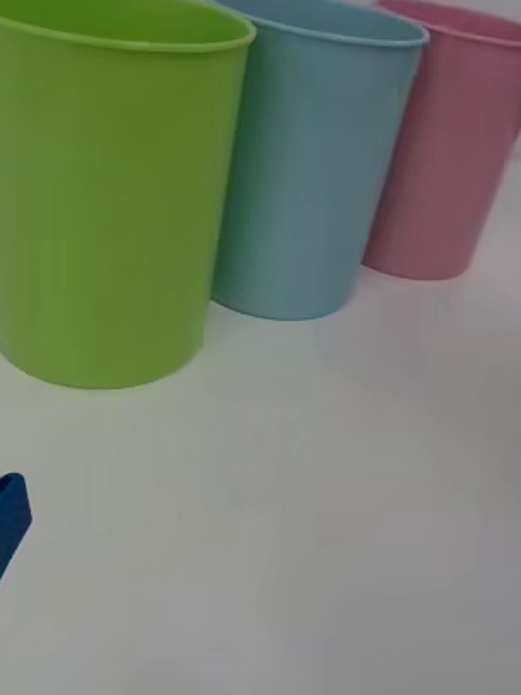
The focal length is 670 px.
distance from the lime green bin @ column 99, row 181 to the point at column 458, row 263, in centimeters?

41.0 centimeters

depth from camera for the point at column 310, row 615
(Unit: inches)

13.3 inches

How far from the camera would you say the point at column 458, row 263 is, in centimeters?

64.7 centimeters

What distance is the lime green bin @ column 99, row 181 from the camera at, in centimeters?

34.6 centimeters

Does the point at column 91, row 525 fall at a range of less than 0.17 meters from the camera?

no

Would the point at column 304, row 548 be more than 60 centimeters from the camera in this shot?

no

